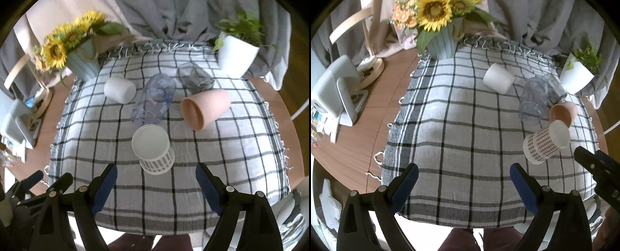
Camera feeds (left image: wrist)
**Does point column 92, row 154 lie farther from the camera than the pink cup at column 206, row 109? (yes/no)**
yes

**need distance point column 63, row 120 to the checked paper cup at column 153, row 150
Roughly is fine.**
Somewhere around 36 cm.

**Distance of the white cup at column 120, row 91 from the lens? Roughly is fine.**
Depth: 27 cm.

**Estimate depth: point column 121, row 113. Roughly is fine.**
It's 30 cm away.

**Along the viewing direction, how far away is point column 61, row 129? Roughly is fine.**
Estimated at 30 cm.

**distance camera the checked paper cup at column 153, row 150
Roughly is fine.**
Around 16 cm.

